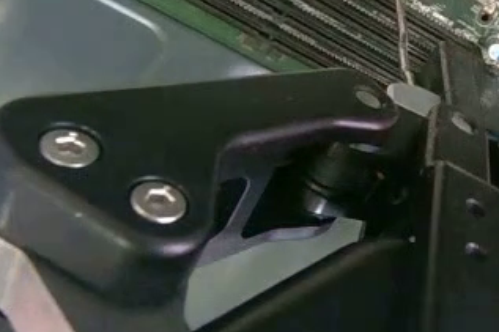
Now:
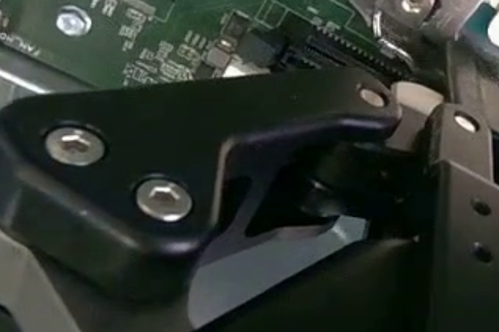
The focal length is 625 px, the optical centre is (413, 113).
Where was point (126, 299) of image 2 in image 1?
on the gripper
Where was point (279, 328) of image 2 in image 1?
on the gripper
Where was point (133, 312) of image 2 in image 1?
on the gripper
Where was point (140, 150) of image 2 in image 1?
on the gripper
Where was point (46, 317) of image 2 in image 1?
on the gripper
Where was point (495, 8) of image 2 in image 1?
out of view
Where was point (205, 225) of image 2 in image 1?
on the gripper
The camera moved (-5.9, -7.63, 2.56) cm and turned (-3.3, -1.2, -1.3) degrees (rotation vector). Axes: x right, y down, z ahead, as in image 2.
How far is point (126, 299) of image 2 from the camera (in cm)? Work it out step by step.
Same point in image 1: it moves with the camera, so can't triangulate
Depth by eye: about 6.9 cm
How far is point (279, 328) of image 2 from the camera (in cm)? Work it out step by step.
Same point in image 1: it moves with the camera, so can't triangulate
Depth by eye: about 6.7 cm
